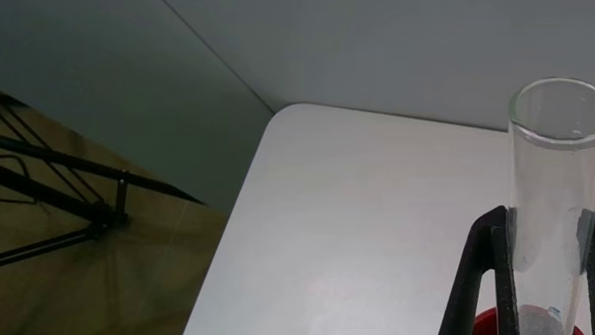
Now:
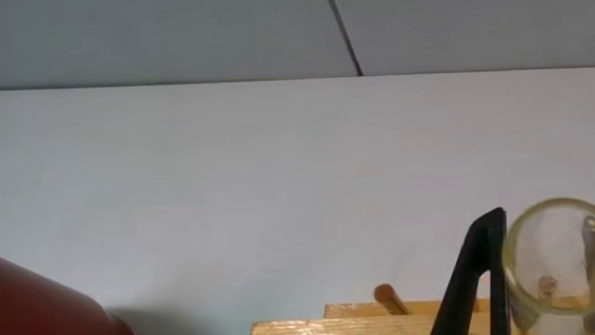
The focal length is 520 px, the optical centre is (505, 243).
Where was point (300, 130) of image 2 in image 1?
out of view
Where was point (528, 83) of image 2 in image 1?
out of view
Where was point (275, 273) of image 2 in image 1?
out of view
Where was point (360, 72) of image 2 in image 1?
out of view
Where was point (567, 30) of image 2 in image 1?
out of view
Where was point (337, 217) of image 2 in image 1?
out of view
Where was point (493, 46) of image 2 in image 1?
out of view
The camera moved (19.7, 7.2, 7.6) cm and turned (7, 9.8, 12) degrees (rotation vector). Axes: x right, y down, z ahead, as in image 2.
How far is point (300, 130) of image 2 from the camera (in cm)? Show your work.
Match in image 1: out of view, so can't triangulate
Estimated depth ≈ 31.7 cm
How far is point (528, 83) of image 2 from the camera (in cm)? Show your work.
Match in image 1: out of view, so can't triangulate
Estimated depth ≈ 32.7 cm
